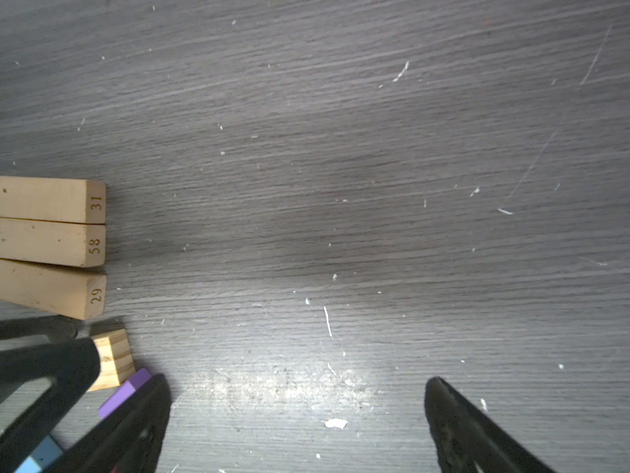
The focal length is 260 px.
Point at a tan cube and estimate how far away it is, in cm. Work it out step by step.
Position in the image: (66, 291)
Edges: (42, 310), (48, 265)
Span in pixels = √((48 − 42)² + (310 − 265)²) = 45 px
Real span ≈ 2.7 cm
Depth = focal length × real span / span in pixels = 260 × 2.7 / 45 = 15.6 cm
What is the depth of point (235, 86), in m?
0.158
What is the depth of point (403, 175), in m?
0.145
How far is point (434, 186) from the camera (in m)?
0.143
